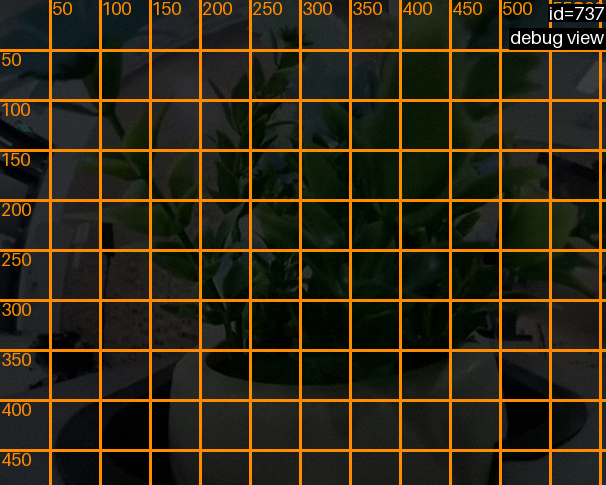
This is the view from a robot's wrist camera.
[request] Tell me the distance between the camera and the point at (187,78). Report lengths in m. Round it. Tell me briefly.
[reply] Maybe 3.0 m.
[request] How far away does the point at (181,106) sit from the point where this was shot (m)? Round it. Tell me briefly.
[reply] The point at (181,106) sits about 2.8 m away.
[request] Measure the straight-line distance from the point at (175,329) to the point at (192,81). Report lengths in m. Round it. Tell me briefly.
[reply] They're about 3.3 m apart.
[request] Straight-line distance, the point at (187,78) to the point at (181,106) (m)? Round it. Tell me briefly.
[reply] My estimate is 0.7 m.
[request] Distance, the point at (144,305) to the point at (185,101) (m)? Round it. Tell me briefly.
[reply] approx 2.6 m
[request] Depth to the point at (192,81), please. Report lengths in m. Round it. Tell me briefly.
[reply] Depth: 2.9 m.
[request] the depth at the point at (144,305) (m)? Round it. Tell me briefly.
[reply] The depth is 2.1 m.
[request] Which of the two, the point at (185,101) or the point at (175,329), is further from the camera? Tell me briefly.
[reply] The farther one is the point at (185,101).
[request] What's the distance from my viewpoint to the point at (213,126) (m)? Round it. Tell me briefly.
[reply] Around 2.4 m.
